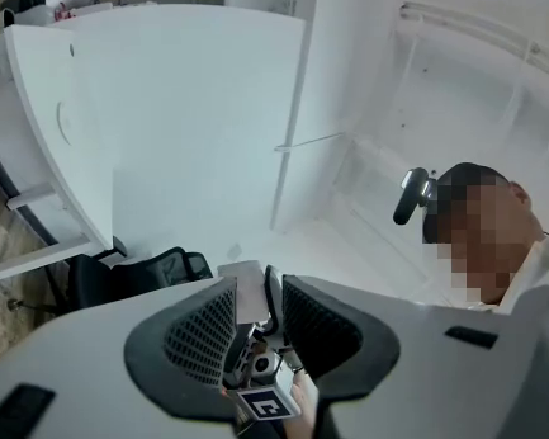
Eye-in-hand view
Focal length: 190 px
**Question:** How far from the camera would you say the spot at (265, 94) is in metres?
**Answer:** Approx. 1.18 metres.

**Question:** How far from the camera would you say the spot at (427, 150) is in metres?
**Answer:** Approx. 1.69 metres.

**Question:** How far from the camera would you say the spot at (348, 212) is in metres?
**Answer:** Approx. 2.69 metres.

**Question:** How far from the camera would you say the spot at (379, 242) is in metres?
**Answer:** Approx. 2.49 metres.

